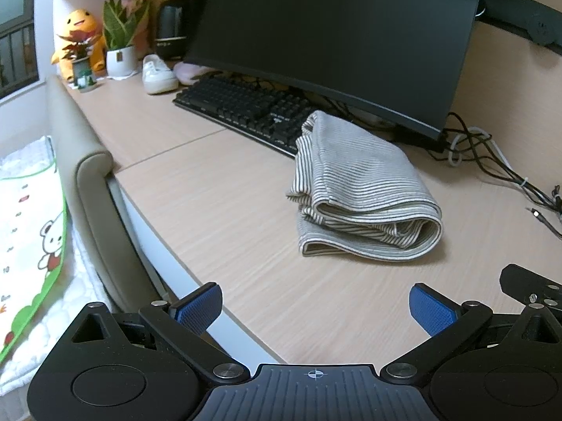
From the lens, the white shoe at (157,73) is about 0.700 m away.
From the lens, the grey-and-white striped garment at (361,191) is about 0.307 m away.
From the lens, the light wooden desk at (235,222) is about 0.341 m away.
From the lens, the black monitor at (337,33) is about 0.415 m away.
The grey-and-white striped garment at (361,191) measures 0.147 m across.
